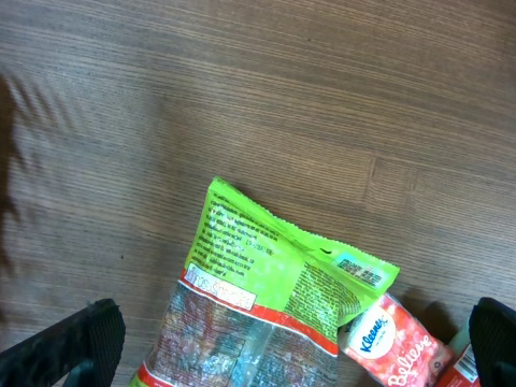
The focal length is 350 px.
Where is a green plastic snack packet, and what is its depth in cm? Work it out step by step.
Position in the image: (277, 283)
Endpoints: (179, 283), (334, 361)
Size in pixels = √((334 − 179)² + (361 − 283)²) = 174 px
Real size ≈ 11.3 cm
Distance from the camera = focal length × real size / size in pixels = 350 × 11.3 / 174 = 22.7 cm
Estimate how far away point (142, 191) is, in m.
0.248
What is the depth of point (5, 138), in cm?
23.5
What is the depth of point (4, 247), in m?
0.234
